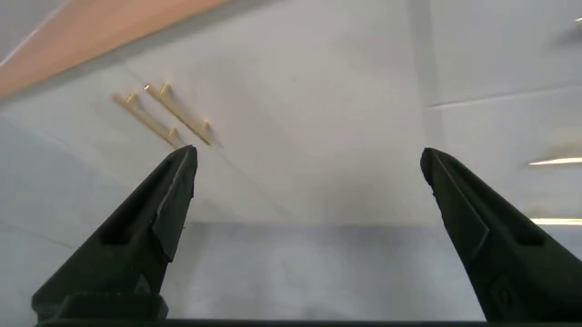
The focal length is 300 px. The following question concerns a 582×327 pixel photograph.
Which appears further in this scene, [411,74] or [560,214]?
[560,214]

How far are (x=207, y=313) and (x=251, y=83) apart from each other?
0.87 meters

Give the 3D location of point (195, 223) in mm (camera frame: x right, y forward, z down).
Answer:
(-341, 1072, 223)

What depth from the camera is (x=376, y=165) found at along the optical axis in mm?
567

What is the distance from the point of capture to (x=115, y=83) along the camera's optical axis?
1.615ft

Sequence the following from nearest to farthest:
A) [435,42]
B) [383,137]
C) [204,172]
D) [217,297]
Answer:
[435,42] → [383,137] → [204,172] → [217,297]

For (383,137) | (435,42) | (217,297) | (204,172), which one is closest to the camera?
(435,42)

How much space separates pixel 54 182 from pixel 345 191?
0.71 meters

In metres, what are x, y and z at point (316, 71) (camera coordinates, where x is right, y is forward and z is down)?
(0.035, 0.404, -0.124)

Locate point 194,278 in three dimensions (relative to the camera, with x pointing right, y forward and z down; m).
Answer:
(-0.349, 1.074, 0.422)

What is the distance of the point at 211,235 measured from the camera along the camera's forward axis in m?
1.14

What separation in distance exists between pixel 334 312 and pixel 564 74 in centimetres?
73.4

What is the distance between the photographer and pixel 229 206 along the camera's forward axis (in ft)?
2.83

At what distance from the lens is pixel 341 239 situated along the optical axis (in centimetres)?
92.7

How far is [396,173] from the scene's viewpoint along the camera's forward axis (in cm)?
58.0

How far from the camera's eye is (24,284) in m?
0.67

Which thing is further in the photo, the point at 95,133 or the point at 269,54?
the point at 95,133

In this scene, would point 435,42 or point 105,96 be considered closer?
point 435,42

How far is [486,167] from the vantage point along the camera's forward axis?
1.689 feet

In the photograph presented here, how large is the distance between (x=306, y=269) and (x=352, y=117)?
61.4 cm

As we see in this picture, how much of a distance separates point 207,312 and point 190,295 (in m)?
0.10

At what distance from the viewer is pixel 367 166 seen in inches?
22.64

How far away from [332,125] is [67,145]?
668 millimetres
